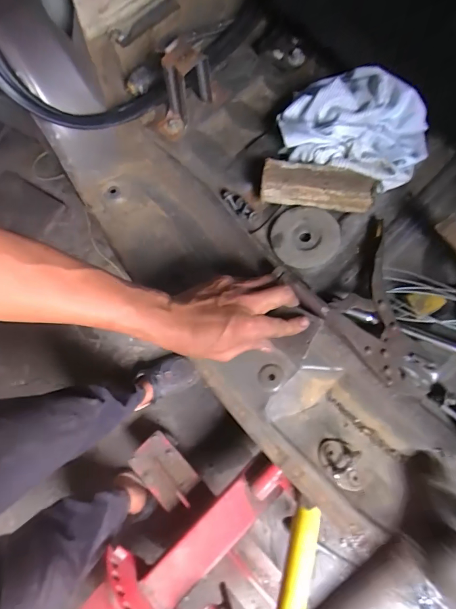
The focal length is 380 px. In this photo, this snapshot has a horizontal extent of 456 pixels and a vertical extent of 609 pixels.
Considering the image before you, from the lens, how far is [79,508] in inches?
31.96

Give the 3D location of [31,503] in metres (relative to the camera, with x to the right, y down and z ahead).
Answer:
(-0.568, 0.576, 1.088)

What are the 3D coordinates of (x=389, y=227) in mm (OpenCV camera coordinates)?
(216, -102, 500)

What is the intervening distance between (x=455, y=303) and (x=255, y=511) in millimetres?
694

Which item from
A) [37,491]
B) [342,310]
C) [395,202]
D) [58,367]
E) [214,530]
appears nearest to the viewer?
[342,310]

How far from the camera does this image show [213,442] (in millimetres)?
1142

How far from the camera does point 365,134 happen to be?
19.13 inches

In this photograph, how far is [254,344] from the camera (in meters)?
0.421

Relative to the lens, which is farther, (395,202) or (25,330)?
(25,330)

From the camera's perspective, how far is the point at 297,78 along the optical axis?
604 mm

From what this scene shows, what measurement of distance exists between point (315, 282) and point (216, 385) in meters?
0.181

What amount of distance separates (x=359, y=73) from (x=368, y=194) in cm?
20.0

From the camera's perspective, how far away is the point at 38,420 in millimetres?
583

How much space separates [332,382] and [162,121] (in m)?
0.450

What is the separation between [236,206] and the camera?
0.529 meters

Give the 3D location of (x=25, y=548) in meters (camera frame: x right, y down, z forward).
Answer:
(-0.339, 0.407, 0.627)

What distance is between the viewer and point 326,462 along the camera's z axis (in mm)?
426

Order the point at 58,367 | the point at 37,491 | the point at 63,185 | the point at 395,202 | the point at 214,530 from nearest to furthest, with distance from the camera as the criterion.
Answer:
the point at 395,202 → the point at 214,530 → the point at 37,491 → the point at 58,367 → the point at 63,185

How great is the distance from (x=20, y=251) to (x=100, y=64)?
441mm

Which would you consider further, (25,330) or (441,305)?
(25,330)

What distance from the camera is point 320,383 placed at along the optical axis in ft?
1.506

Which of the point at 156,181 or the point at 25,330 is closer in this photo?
the point at 156,181

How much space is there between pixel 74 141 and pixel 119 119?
0.226ft
